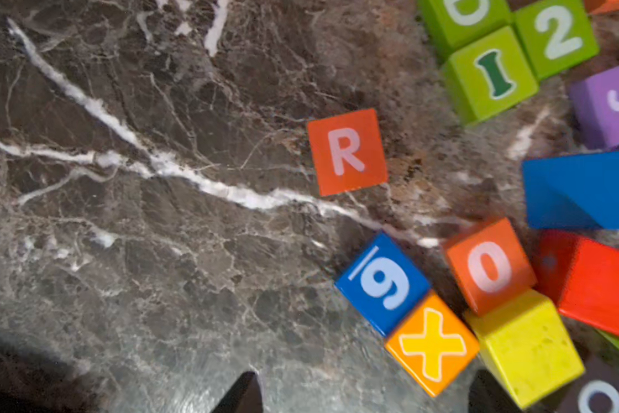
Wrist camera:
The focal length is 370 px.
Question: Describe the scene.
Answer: Colourful toy blocks, some marked with letters, numbers or symbols, lie on a dark marbled surface with white veins. Most are gathered toward the right, while the left side is mostly bare. Dark gripper tips show at the bottom edge.

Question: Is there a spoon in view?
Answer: No, there isn't.

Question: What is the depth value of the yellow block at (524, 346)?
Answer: I'd say 0.140 m.

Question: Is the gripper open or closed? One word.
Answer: Open

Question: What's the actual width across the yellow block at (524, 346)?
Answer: Just about 0.033 m.

